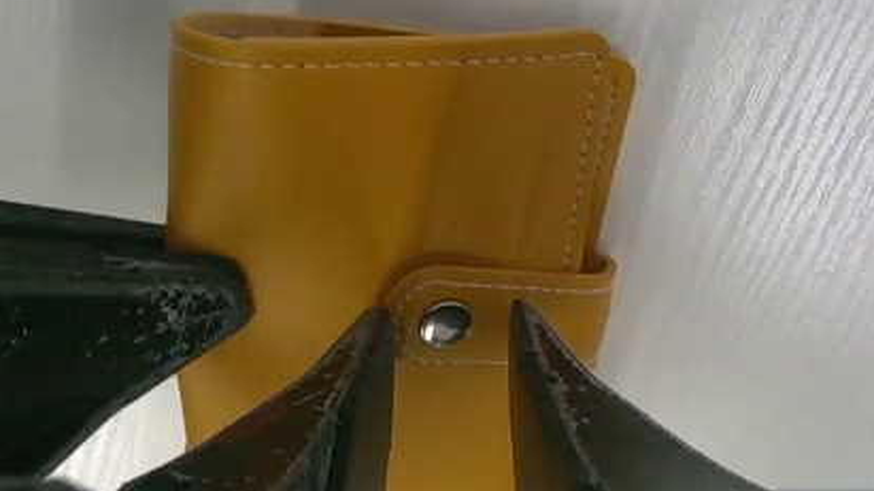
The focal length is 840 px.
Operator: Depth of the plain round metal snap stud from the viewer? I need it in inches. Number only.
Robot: 5.9
